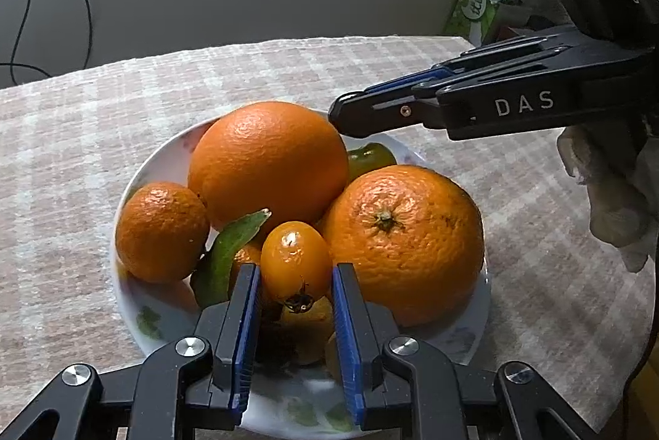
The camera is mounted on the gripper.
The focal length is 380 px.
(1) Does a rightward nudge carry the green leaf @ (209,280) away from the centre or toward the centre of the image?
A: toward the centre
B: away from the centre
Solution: A
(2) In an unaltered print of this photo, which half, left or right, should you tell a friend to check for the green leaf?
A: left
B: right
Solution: A
